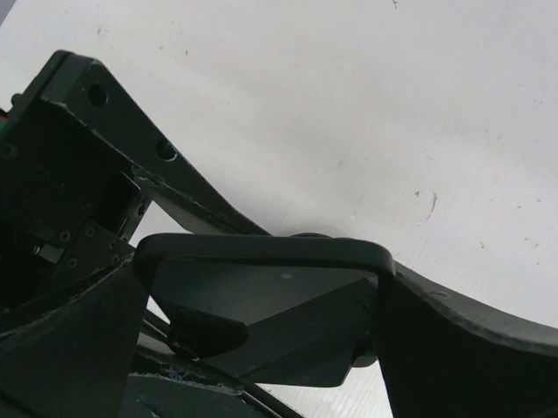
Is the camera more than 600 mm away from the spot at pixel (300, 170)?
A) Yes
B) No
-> B)
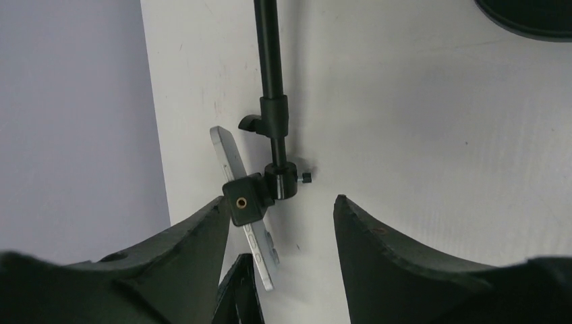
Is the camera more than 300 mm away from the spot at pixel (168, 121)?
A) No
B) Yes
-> B)
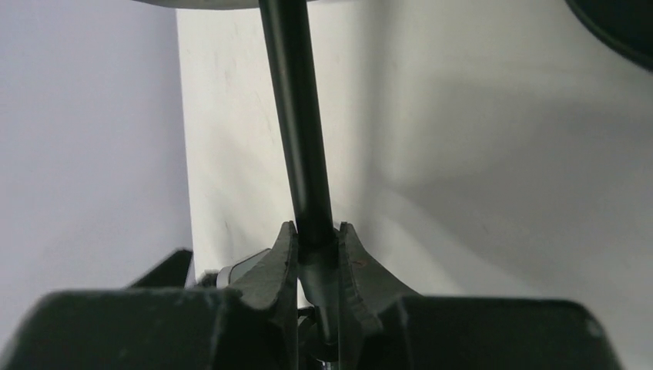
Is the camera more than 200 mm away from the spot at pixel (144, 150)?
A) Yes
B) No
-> A)
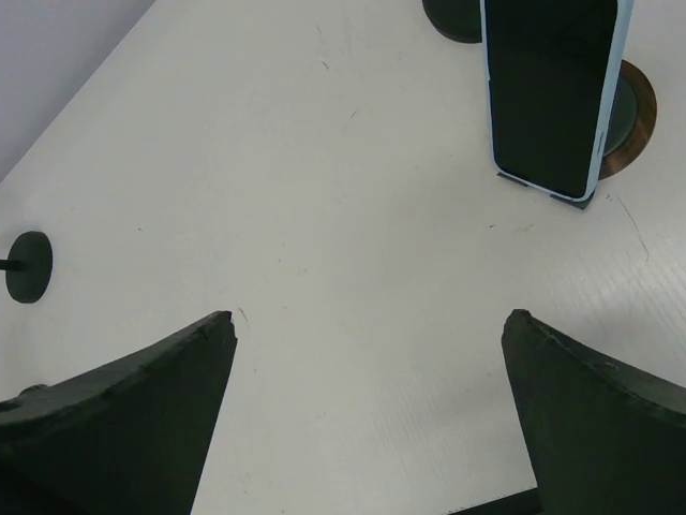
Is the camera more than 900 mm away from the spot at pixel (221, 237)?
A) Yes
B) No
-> B)
